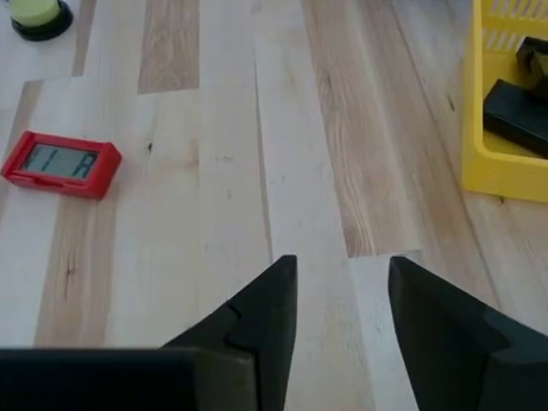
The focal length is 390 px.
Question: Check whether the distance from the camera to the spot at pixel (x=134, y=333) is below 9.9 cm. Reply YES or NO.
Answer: NO

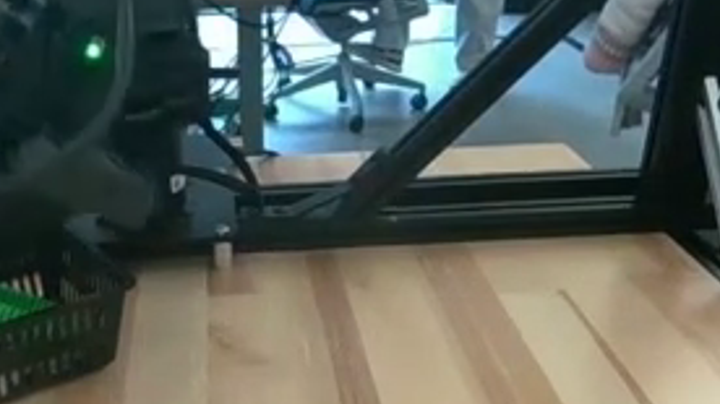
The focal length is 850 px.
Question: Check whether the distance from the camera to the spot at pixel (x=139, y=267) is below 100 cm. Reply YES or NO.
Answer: YES

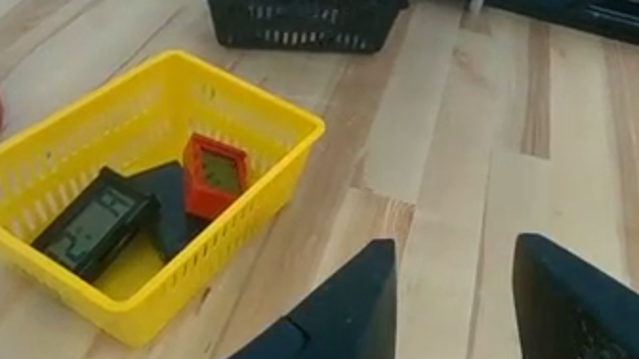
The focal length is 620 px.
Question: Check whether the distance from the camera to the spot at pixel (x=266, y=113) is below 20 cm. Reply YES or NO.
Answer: NO

